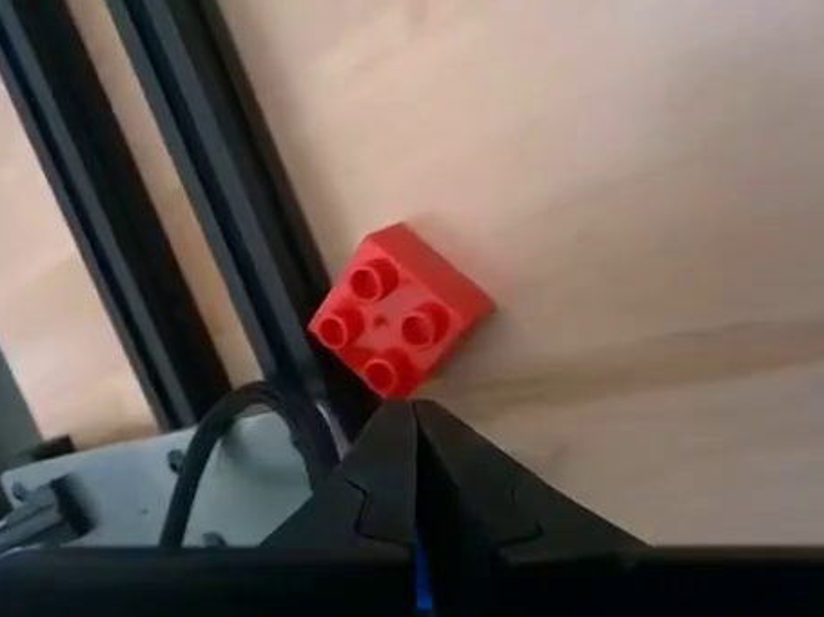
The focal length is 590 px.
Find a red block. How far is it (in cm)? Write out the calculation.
Location: (403, 305)
Opposite edges: (347, 364), (441, 258)
Apparent size = √((441 − 347)² + (364 − 258)²) = 142 px
True size ≈ 3.5 cm
Distance from the camera = focal length × true size ÷ apparent size = 590 × 3.5 ÷ 142 = 14.5 cm
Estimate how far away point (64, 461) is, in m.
0.226
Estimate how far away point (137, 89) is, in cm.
18.2
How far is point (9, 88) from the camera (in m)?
0.188
